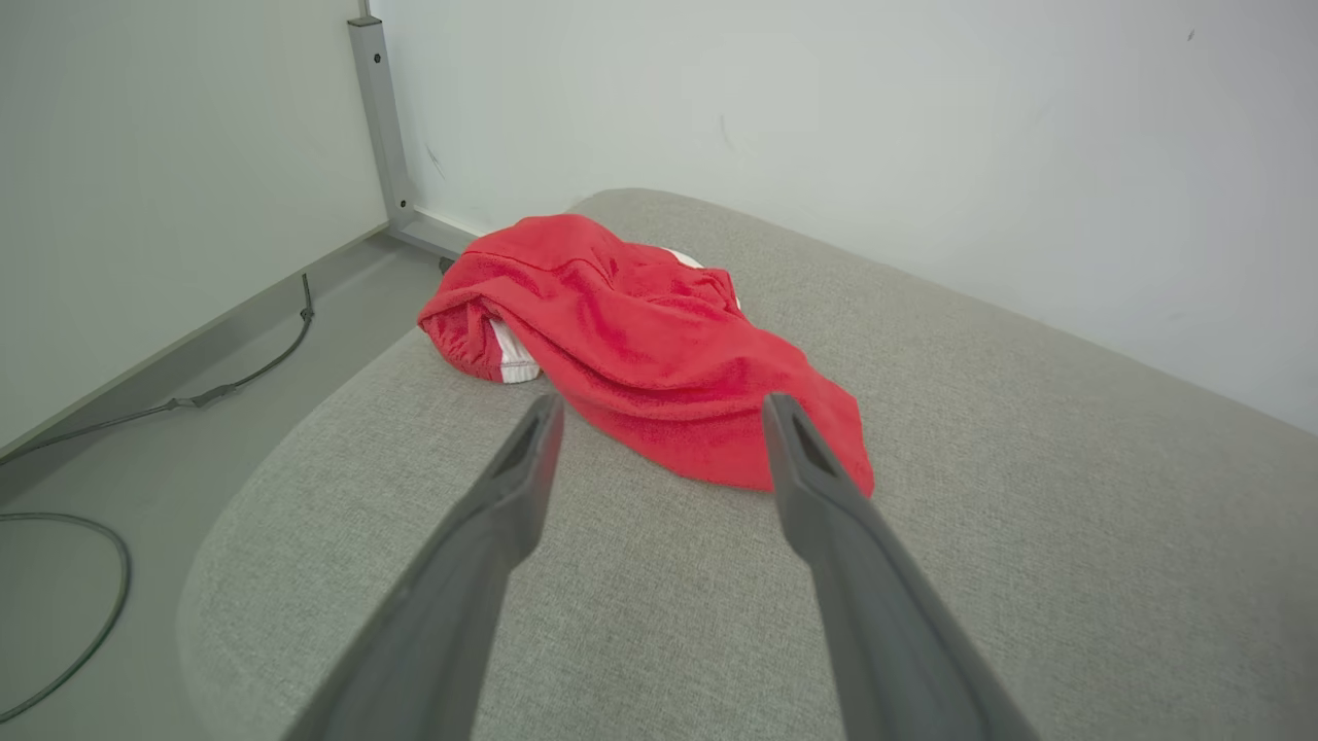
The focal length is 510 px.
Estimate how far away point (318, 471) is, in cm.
24.6
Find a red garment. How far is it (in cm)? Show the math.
Position in the image: (638, 336)
Edge pixels: (460, 257), (865, 451)
Apparent size = √((865 − 460)² + (451 − 257)²) = 449 px
Physical size ≈ 25.9 cm
Distance from the camera = focal length × physical size ÷ apparent size = 510 × 25.9 ÷ 449 = 29.4 cm
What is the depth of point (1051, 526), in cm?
26.5
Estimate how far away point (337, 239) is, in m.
0.772
